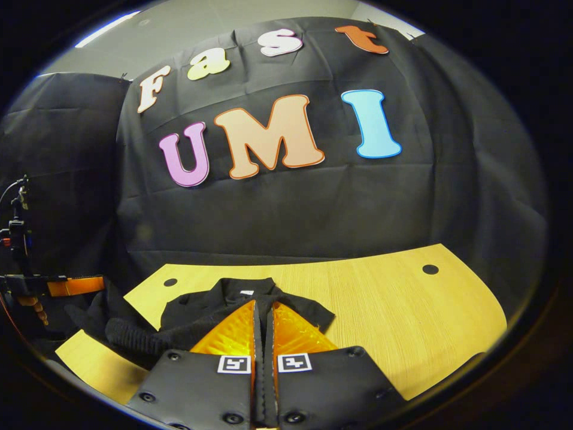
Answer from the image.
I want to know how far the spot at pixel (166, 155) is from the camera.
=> Somewhere near 76.6 cm.
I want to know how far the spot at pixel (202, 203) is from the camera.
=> Somewhere near 79.4 cm.
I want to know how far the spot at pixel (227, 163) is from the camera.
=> Somewhere near 72.7 cm.
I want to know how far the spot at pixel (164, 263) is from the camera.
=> Somewhere near 93.4 cm.
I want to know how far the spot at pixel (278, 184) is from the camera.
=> Somewhere near 70.9 cm.
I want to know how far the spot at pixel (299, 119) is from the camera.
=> Somewhere near 62.3 cm.
